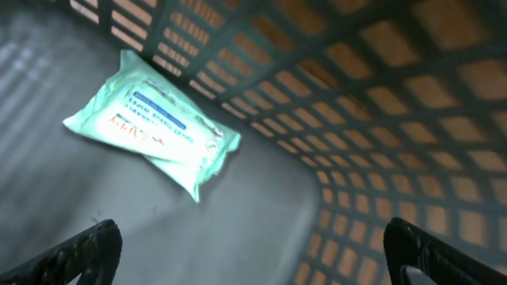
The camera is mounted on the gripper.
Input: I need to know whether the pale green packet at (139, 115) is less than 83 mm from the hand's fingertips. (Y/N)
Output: N
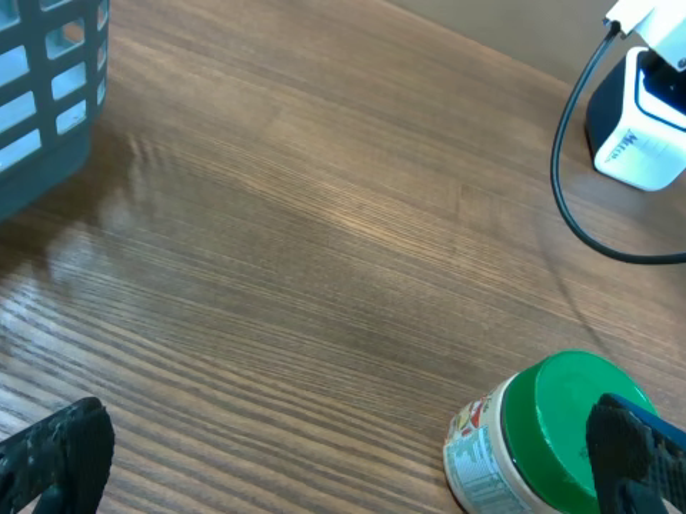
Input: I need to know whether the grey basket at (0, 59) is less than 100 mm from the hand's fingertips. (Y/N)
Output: N
